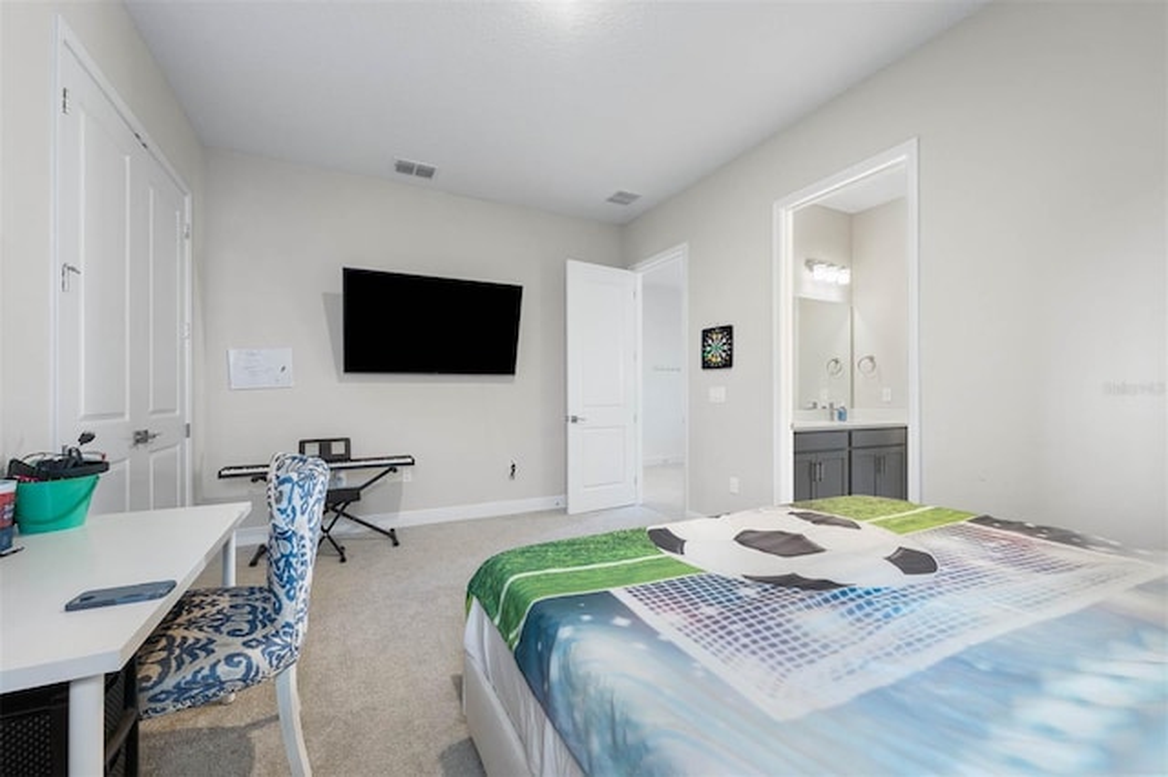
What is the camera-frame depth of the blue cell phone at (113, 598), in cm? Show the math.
Edges: (66, 603), (175, 588)
Actual size parallel to the image plane ≈ 20.1 cm
Apparent size = √((175 − 66)² + (603 − 588)²) = 110 px
Focal length ≈ 470 px
Distance from the camera = focal length × actual size ÷ apparent size = 470 × 20.1 ÷ 110 = 85.9 cm
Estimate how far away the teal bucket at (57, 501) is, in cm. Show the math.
Edges: (15, 509), (92, 501)
Actual size parallel to the image plane ≈ 20.6 cm
Apparent size = √((92 − 15)² + (509 − 501)²) = 77 px
Distance from the camera = focal length × actual size ÷ apparent size = 470 × 20.6 ÷ 77 = 125.7 cm
